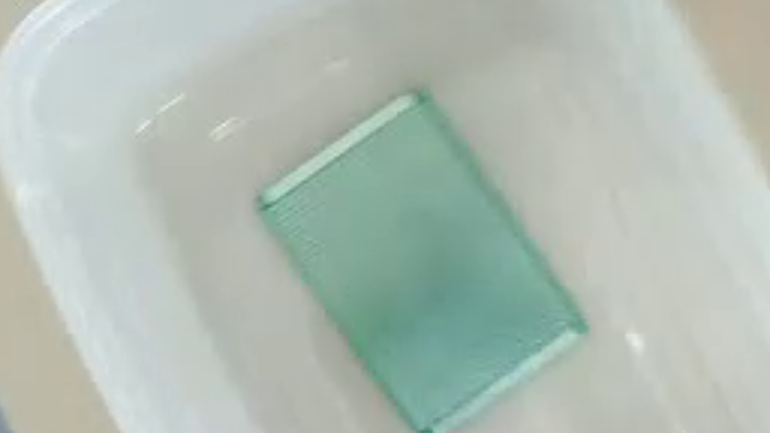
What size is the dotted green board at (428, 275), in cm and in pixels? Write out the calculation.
Actual span ≈ 11.9 cm
Endpoints: (336, 143), (508, 390)
Apparent span = √((508 − 336)² + (390 − 143)²) = 301 px
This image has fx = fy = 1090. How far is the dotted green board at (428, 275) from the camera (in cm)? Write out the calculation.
Depth = focal length × actual span / apparent span = 1090 × 11.9 / 301 = 43.1 cm
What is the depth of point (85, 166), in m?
0.381
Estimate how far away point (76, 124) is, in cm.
37.0
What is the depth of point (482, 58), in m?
0.432
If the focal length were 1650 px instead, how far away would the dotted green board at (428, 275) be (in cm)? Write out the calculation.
Depth = focal length × actual span / apparent span = 1650 × 11.9 / 301 = 65.2 cm
